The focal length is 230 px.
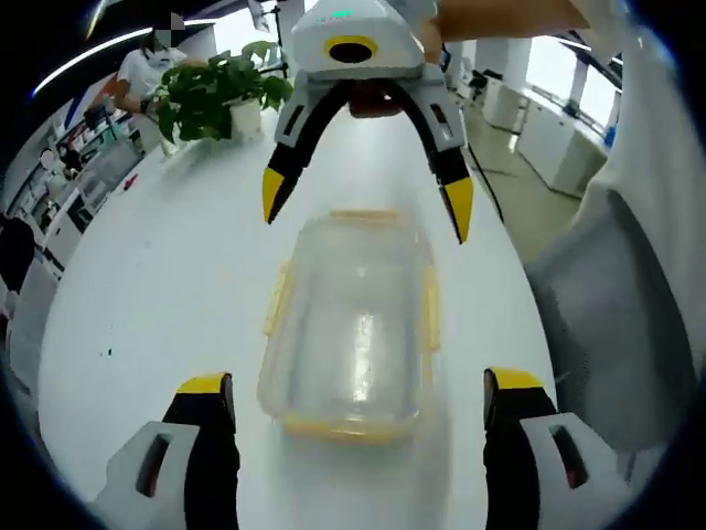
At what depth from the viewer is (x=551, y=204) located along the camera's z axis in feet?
5.283

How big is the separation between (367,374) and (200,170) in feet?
1.840

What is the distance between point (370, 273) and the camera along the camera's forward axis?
10.21 inches

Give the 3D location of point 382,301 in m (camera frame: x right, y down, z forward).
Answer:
(0.024, 0.036, 0.239)

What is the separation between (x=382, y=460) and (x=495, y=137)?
11.285 feet

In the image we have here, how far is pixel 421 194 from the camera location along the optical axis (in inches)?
13.46

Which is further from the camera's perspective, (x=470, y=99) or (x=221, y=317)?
(x=470, y=99)

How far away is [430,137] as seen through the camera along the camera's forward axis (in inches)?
5.36

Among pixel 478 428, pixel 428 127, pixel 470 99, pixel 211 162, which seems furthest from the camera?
pixel 470 99

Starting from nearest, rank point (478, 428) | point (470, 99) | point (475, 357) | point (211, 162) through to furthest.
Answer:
point (478, 428) < point (475, 357) < point (211, 162) < point (470, 99)

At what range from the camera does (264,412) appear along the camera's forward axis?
0.562ft

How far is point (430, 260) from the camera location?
0.262m

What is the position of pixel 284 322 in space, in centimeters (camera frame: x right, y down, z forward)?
(-7.6, 5.7, 22.5)

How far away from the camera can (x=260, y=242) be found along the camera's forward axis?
0.289m

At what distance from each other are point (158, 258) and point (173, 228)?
0.069m

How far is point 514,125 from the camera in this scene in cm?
243.6

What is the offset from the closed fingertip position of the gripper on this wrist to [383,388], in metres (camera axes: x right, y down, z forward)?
(0.024, 0.057, 0.064)

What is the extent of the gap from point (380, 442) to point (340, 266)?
7.38 inches

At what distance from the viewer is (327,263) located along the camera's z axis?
0.880ft

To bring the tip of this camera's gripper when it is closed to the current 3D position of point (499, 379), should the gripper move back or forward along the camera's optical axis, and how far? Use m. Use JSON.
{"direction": "back", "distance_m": 0.044}

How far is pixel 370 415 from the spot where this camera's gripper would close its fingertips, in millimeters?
93

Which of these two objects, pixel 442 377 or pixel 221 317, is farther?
pixel 221 317

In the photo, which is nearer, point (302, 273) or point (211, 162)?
point (302, 273)

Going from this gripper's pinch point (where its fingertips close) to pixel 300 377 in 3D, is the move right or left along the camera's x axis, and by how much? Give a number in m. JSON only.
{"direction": "left", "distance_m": 0.051}

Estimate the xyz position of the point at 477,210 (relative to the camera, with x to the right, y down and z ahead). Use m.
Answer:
(0.183, -0.087, 0.323)

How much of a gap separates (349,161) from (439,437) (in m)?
0.430

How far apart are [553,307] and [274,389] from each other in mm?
339
